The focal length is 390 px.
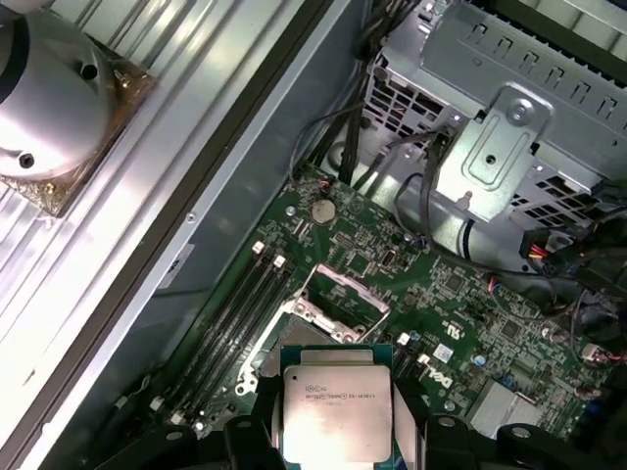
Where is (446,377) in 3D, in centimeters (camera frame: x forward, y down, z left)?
(31.2, 11.1, -10.8)

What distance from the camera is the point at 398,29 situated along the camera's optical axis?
255mm

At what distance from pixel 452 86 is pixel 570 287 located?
7.52 inches

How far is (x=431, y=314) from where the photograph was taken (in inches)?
12.50

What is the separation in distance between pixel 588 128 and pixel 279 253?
0.234 m

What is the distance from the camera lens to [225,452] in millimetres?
99

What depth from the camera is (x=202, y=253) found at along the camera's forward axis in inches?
9.65

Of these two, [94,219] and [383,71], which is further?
[94,219]

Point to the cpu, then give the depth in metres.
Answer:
(338, 399), 0.147 metres

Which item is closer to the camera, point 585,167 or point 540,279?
point 585,167

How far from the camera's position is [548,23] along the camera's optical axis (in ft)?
0.840

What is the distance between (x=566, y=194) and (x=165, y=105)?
345mm

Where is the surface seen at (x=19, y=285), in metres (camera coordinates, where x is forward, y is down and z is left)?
(0.356, 0.042, 0.274)

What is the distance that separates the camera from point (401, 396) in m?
0.132

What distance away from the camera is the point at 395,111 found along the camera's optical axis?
0.301 meters

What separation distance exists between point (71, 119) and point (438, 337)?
35.2 cm

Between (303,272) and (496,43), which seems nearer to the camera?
(496,43)

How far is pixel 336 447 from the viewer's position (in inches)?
5.77
